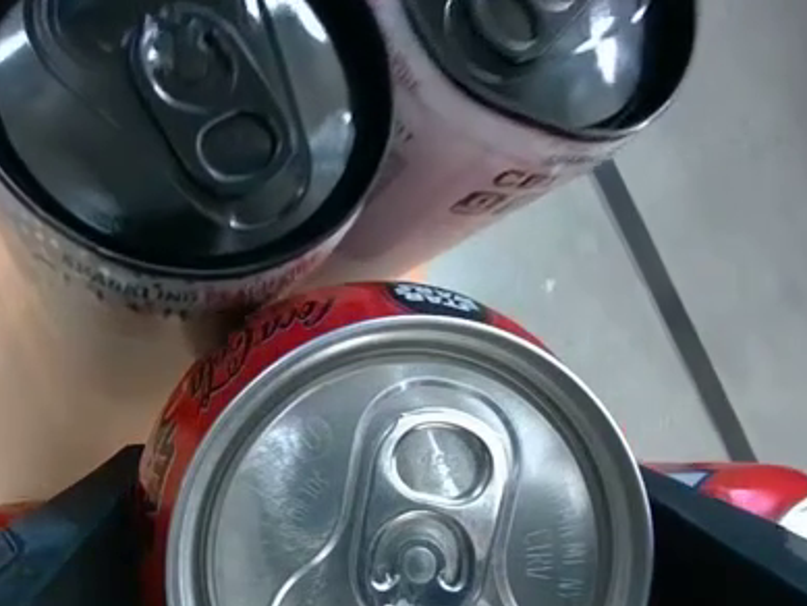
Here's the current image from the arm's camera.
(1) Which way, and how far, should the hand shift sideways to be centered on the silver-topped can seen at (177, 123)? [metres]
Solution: Left: 0.028m.
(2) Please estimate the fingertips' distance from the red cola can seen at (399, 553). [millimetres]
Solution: About 36mm.
